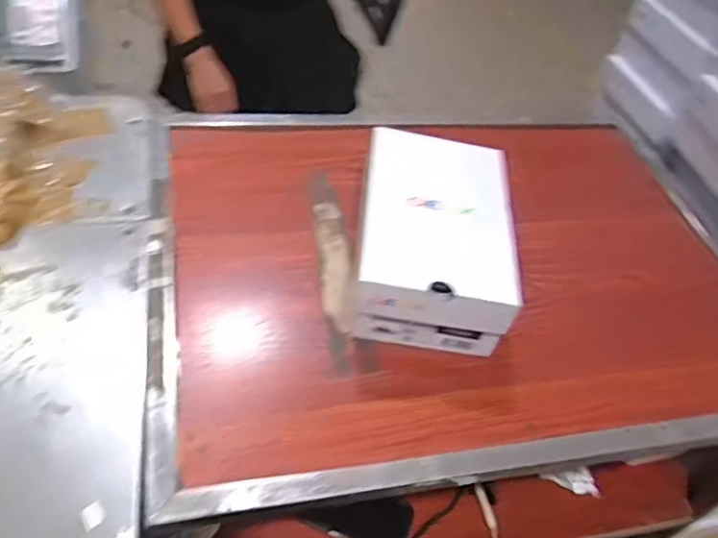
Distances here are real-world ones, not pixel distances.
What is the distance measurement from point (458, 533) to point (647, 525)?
307mm

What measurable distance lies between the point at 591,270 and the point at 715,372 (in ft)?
0.690

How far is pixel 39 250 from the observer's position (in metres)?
0.774

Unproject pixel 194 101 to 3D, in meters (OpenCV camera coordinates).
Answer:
(-0.330, -0.337, 1.256)

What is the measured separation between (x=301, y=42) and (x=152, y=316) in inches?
33.15

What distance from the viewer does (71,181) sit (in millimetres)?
833

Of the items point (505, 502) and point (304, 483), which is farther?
point (505, 502)

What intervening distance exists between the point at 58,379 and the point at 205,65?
74.4 centimetres

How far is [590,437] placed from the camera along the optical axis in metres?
0.662

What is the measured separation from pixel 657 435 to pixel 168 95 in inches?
44.70

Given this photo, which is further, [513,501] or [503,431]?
[513,501]

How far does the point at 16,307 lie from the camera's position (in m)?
0.708

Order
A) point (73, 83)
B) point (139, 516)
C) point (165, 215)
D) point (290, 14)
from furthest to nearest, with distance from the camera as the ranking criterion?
1. point (290, 14)
2. point (73, 83)
3. point (165, 215)
4. point (139, 516)

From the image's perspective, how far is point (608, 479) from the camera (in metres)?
0.949

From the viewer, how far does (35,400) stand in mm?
640

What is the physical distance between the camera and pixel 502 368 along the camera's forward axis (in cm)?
72.8

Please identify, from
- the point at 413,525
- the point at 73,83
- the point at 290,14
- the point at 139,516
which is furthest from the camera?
the point at 290,14

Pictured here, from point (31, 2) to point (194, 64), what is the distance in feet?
1.104

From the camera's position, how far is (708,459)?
0.872m

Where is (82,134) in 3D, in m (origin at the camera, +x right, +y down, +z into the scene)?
(-0.403, -0.197, 0.910)

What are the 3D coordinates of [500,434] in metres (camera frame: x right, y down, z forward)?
(0.148, 0.173, 0.653)

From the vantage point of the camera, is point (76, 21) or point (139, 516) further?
point (76, 21)

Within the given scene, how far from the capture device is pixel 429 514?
896 millimetres
